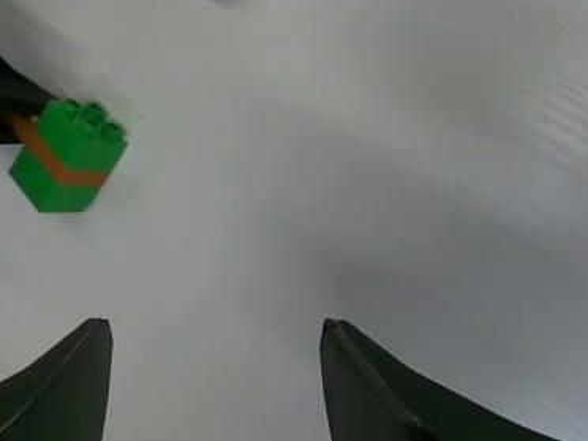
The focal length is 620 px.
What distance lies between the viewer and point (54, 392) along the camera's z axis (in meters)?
0.094

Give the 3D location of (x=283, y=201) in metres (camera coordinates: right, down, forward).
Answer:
(-0.005, -0.008, 0.275)

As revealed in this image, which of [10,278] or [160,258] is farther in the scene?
[10,278]

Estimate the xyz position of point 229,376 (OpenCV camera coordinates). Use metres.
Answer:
(-0.031, 0.076, 0.298)

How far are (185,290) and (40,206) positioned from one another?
84mm

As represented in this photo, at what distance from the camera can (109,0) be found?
0.308 m

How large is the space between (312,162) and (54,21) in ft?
0.559

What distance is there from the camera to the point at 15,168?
306mm

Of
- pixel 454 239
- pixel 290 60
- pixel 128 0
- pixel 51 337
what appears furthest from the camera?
pixel 51 337

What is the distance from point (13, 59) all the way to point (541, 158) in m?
0.282

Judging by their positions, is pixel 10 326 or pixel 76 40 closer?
pixel 76 40

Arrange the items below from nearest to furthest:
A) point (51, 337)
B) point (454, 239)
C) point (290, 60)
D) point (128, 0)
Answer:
point (454, 239) → point (290, 60) → point (128, 0) → point (51, 337)

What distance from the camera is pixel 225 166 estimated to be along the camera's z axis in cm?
28.7

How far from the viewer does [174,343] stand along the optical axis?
312 millimetres

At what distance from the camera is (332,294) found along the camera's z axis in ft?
0.883

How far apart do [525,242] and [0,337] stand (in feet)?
1.026

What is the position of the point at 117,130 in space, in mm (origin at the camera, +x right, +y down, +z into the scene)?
(-89, -45, 307)

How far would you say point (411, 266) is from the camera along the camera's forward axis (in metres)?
0.252

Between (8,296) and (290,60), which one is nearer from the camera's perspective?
(290,60)

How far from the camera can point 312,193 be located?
0.269 m

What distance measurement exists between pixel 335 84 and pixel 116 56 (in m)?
0.122

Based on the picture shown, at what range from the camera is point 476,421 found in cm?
8.7

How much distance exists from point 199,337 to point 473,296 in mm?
133
